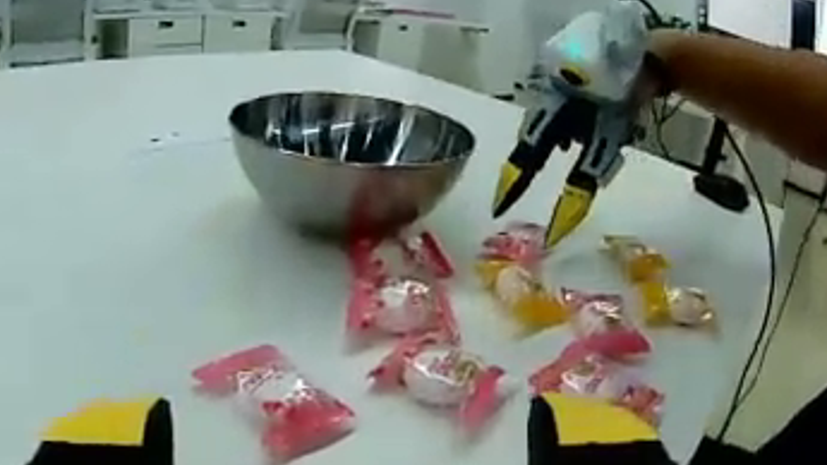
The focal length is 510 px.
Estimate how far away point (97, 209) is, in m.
0.40
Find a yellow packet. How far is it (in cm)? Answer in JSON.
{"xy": [514, 286], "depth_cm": 33.4}
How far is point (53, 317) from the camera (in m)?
0.27
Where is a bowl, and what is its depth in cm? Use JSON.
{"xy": [339, 164], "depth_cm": 32.0}
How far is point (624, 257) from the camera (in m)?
0.40
